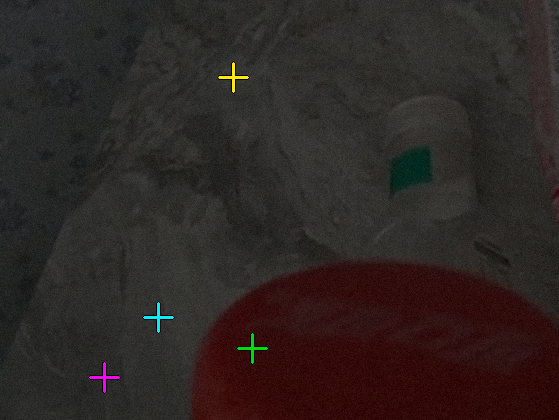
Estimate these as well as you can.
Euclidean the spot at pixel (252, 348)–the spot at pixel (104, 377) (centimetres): 52.1
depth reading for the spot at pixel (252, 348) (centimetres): 7.3
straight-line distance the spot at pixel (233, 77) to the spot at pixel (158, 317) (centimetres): 17.2
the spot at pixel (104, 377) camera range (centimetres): 57.1
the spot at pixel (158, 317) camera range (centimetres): 54.7
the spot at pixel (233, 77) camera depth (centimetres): 57.3
